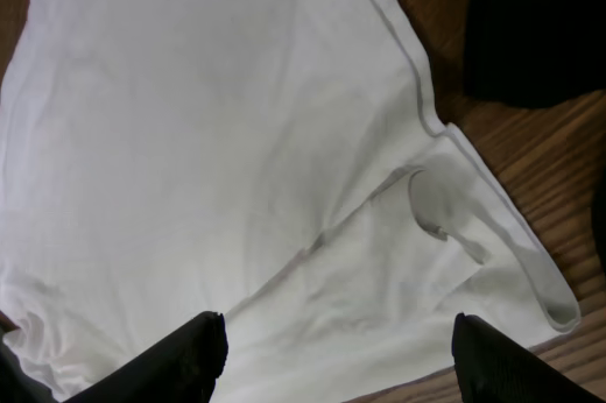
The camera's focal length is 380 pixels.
Robot, is the white cloth near (224, 164) under 36 centimetres from your finger tips?
Yes
